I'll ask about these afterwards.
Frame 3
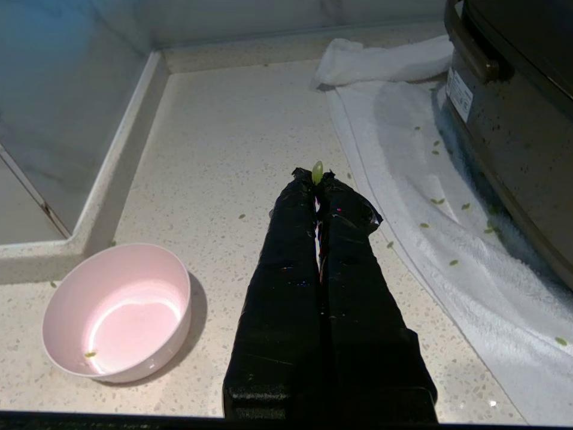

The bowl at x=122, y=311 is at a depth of 345 mm.
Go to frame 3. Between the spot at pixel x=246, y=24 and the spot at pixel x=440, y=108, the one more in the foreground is the spot at pixel x=440, y=108.
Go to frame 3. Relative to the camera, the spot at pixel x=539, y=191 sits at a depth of 294 mm.
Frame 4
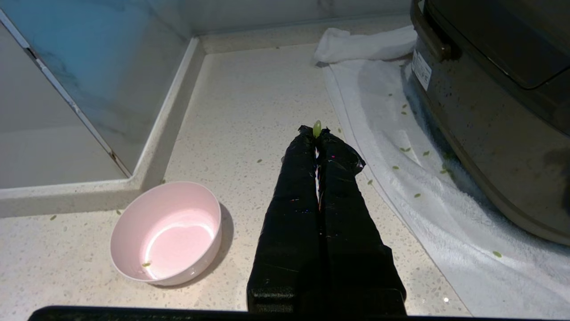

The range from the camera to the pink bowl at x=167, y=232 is 350 mm.
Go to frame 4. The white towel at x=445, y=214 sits 327 mm from the camera.
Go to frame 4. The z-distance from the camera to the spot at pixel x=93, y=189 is 361 mm.
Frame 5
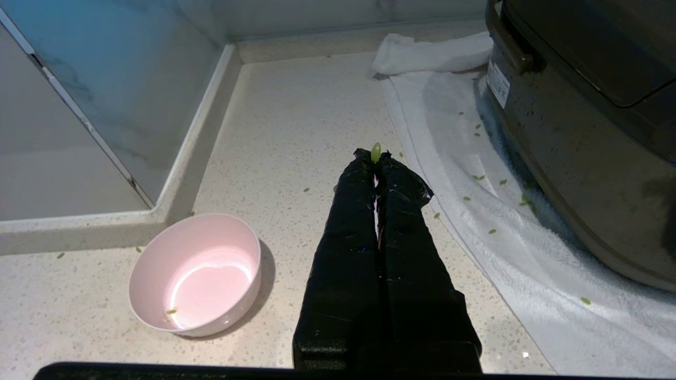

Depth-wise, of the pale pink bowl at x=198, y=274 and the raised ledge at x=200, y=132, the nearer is the pale pink bowl.
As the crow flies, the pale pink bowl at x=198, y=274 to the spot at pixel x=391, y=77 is 407 mm.
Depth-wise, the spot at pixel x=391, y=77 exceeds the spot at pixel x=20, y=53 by 314 mm.
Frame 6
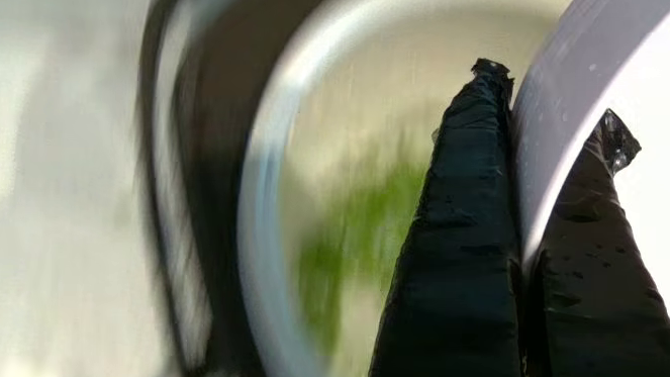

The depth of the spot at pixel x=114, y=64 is 414 mm.
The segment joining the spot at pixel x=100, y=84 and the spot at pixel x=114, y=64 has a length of 15 mm.
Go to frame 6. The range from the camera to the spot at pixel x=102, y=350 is 356 mm.
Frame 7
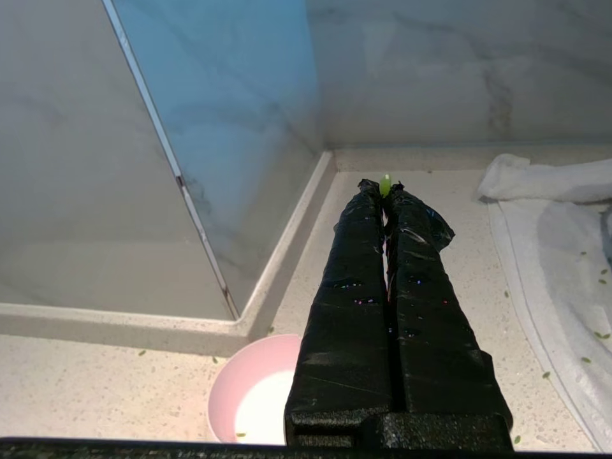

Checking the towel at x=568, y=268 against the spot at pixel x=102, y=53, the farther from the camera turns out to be the towel at x=568, y=268.
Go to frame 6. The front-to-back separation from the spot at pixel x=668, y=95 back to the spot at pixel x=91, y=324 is 206 mm.
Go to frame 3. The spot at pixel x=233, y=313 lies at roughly 340 mm from the camera.
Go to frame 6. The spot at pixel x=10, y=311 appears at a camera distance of 353 mm.
